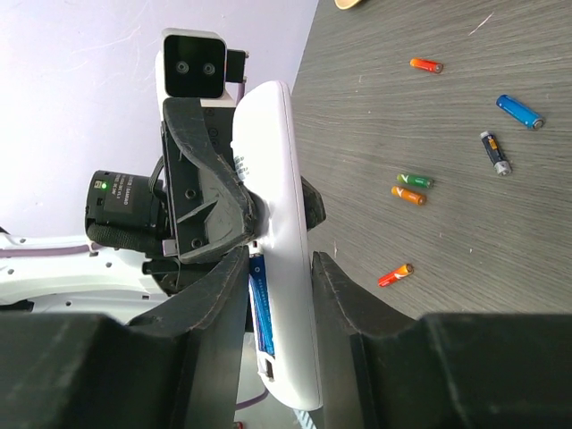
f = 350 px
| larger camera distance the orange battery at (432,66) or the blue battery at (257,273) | The orange battery |
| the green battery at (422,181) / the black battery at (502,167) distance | 79 millimetres |
